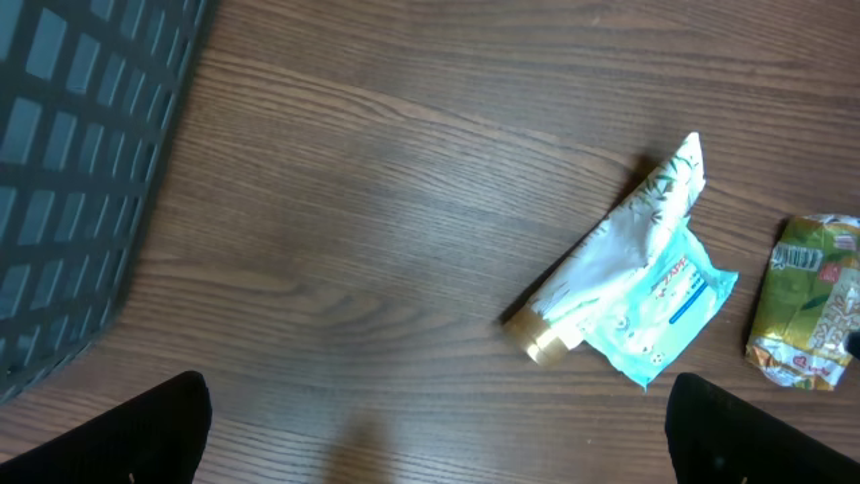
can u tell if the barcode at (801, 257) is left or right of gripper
right
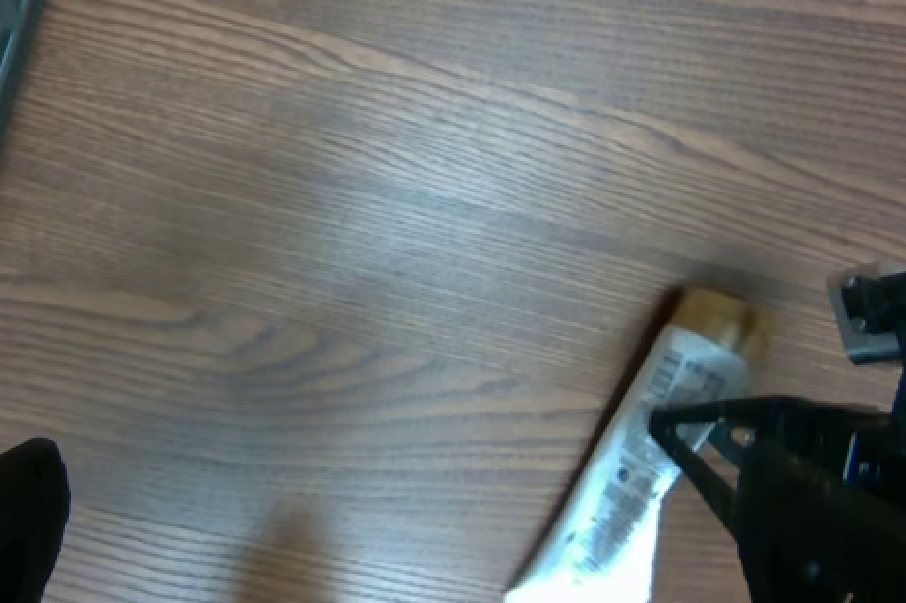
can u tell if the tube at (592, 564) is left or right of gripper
right
